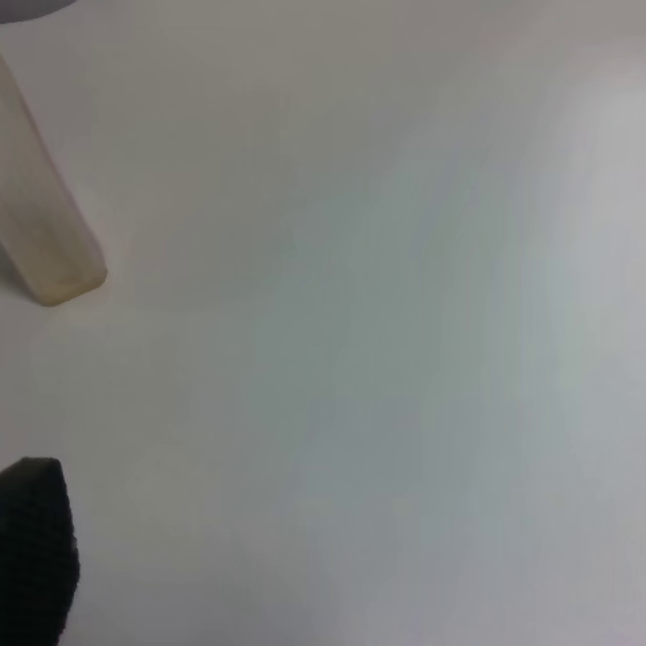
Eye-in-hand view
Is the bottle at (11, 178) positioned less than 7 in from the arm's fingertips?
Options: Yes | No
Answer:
No
